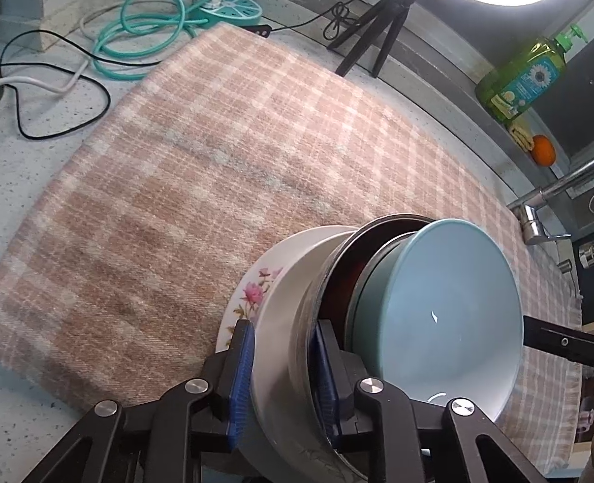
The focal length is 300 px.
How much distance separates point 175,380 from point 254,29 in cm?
46.1

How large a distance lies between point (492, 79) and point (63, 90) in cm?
67.7

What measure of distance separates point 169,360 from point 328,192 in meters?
0.192

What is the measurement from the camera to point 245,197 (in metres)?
0.240

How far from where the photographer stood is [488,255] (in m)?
0.136

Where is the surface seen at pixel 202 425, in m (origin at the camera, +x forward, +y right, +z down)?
(0.066, -0.025, 0.048)

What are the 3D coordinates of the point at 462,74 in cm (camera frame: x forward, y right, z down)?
(50.4, 35.7, -35.7)

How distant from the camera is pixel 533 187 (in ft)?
1.783

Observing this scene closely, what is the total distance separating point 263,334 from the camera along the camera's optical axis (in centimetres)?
15.7

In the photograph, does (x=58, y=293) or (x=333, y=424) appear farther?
(x=58, y=293)

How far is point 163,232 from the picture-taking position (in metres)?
0.202

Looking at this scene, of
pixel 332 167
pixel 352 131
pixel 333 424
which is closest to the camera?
pixel 333 424

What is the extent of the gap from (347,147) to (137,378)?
0.284m

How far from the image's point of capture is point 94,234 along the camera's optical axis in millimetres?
179

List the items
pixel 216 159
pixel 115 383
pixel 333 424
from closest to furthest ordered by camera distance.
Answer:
1. pixel 333 424
2. pixel 115 383
3. pixel 216 159

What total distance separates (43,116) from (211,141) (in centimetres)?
20.0

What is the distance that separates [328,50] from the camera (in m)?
0.460

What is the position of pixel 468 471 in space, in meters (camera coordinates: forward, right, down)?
(0.041, 0.036, 0.046)

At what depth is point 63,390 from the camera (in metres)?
0.137

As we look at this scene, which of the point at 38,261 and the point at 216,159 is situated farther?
the point at 216,159

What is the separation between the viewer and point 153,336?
17.5 cm

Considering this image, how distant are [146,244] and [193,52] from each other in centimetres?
22.6

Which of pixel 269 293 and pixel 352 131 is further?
pixel 352 131
